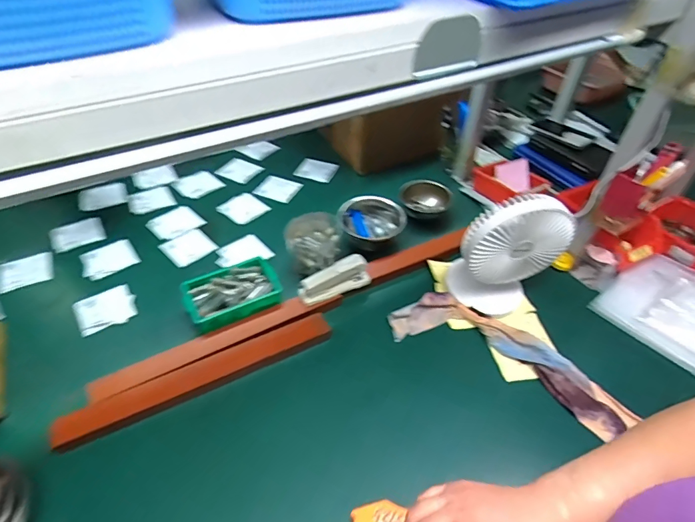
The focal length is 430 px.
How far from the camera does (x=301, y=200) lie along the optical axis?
3.106 ft

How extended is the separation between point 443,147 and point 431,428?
63.1 centimetres

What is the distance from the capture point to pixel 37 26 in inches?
10.79

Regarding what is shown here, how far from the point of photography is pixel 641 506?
283 millimetres

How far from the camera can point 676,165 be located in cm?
63.2

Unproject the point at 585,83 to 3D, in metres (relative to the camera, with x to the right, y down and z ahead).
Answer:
(0.656, -0.489, 1.173)

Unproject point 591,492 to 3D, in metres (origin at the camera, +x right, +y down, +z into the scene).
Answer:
(0.184, 0.175, 0.323)

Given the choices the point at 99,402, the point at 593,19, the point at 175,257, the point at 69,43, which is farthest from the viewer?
the point at 175,257

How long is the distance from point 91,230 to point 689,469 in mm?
985

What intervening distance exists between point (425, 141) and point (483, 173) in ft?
0.608

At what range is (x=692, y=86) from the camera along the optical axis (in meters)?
0.549

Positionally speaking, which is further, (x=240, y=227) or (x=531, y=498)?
(x=240, y=227)

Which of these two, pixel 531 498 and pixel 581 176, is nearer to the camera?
pixel 531 498

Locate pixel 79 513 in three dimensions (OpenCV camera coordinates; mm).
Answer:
(-382, 359, 607)

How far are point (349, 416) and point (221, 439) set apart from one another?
21.6cm

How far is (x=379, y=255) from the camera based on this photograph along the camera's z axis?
2.665 feet

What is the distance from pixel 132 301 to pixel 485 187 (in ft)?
2.463

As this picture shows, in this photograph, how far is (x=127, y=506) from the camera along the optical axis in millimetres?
641

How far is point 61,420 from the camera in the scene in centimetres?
56.4

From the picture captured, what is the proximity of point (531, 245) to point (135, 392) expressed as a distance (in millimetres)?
616

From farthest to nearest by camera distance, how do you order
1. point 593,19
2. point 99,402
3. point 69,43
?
point 99,402, point 593,19, point 69,43

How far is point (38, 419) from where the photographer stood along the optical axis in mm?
621
